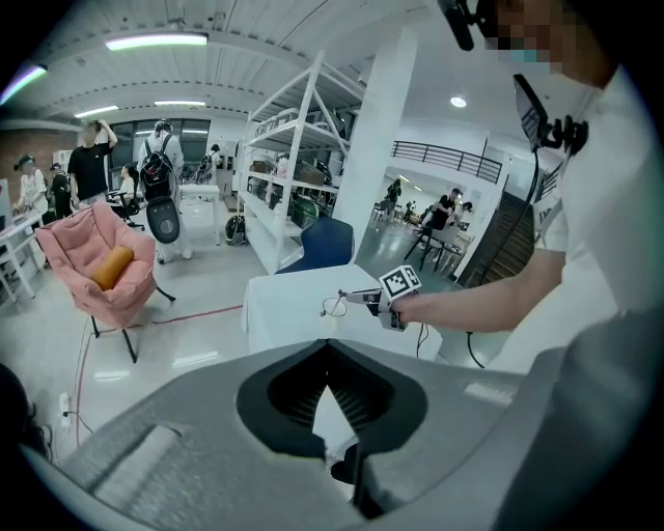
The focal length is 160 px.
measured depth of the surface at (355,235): 137.2 centimeters
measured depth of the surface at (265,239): 205.7 centimeters
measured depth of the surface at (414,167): 531.1 centimeters
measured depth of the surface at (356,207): 123.6 centimeters
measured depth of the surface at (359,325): 56.0 centimeters
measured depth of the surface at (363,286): 79.0 centimeters
